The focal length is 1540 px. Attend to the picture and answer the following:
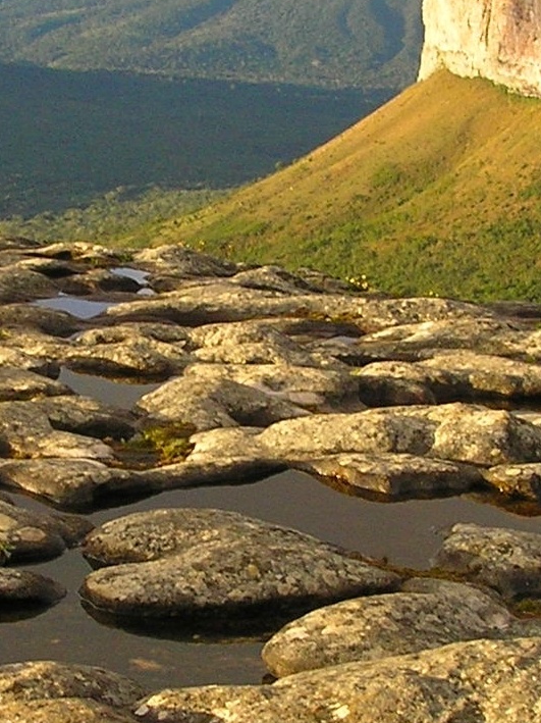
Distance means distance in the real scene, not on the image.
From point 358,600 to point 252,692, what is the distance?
10.4 feet

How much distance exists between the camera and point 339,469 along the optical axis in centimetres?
2734

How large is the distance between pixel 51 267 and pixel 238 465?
21974 mm

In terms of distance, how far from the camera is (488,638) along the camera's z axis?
66.0 feet

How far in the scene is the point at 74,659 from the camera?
2036 cm

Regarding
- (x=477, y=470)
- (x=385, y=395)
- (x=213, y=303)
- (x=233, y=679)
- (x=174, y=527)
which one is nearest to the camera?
(x=233, y=679)

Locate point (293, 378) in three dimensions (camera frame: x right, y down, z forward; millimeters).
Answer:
(506, 375, 33134)

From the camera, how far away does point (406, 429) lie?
95.6 feet

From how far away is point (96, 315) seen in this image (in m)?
41.8

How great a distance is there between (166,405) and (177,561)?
358 inches

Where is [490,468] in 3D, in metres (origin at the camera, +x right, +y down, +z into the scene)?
(3.99, 1.94, 27.93)

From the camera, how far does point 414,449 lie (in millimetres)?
28772

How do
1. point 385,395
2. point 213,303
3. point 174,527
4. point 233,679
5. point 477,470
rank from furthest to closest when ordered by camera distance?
point 213,303 → point 385,395 → point 477,470 → point 174,527 → point 233,679

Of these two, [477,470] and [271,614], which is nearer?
[271,614]

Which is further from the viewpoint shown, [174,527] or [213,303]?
[213,303]

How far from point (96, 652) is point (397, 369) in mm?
15120

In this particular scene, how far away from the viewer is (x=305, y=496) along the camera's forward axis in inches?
1057

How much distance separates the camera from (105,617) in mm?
21664

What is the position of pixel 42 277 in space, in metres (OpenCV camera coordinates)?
(-6.85, -2.50, 46.18)

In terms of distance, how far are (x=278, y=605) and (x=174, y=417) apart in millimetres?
9281

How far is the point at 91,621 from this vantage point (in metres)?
21.6

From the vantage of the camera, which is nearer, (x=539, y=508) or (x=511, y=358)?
(x=539, y=508)

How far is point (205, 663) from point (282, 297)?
24646 mm
